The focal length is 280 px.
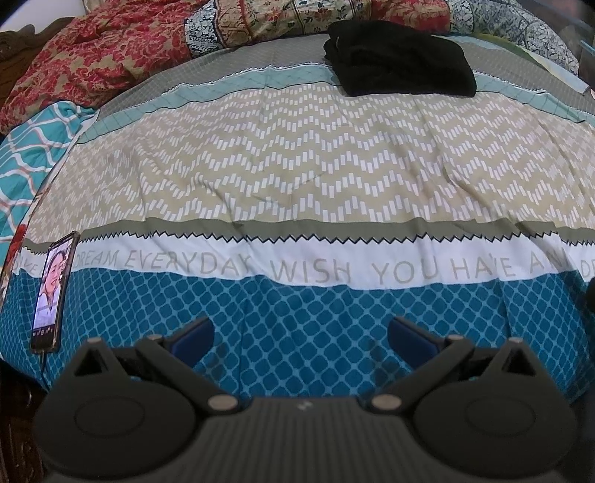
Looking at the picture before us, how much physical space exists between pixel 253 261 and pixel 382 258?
0.105 metres

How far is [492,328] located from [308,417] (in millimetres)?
181

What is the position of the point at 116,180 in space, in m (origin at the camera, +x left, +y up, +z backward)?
(0.261, 0.105, -0.310)

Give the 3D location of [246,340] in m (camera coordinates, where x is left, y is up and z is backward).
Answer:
(0.042, -0.061, -0.190)

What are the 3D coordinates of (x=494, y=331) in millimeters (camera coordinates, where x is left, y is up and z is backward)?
(-143, -57, -166)

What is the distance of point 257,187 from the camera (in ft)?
0.870

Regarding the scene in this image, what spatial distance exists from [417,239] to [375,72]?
27.5cm

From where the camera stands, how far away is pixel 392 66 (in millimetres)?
322

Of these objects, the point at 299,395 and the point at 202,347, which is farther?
the point at 299,395

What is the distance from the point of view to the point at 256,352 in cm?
18.5

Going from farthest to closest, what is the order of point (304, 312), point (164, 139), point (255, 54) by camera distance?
point (255, 54), point (164, 139), point (304, 312)

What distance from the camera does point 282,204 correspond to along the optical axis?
0.828ft

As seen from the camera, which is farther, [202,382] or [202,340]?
[202,340]

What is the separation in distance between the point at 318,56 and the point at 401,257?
439 mm

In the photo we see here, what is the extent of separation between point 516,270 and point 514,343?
0.153 metres

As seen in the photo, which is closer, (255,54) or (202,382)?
(202,382)

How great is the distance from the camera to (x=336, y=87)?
0.363m

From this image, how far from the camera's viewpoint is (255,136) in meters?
0.312

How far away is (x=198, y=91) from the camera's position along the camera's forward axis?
1.353 feet

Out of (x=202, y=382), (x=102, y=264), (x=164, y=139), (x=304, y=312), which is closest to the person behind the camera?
(x=202, y=382)

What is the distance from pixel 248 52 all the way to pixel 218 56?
0.078 metres

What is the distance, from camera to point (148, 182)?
0.275 metres

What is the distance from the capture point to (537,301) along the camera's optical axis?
168mm
